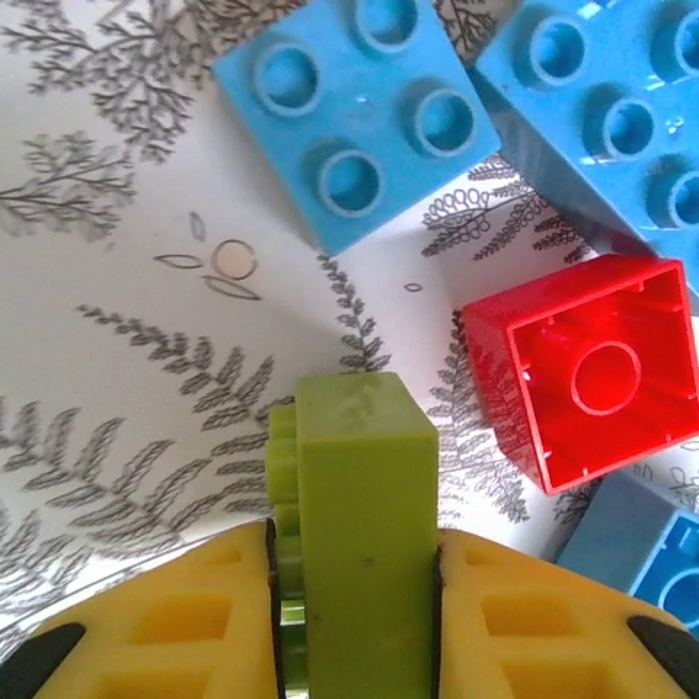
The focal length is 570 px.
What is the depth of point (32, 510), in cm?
10.6
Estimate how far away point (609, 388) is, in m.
0.097
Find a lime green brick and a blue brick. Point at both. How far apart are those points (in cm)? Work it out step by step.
Lime green brick: at (366, 440), depth ~ 7.3 cm
Blue brick: at (357, 101), depth ~ 8.0 cm
Gap across the image ~ 4.7 cm
Depth gap = 8.0 - 7.3 = 0.7 cm
Total distance = sqrt(gap across the image**2 + depth gap**2) = sqrt(4.7**2 + 0.7**2) = 4.8 cm
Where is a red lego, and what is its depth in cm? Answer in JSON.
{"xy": [583, 350], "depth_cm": 9.3}
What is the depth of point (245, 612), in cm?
6.6
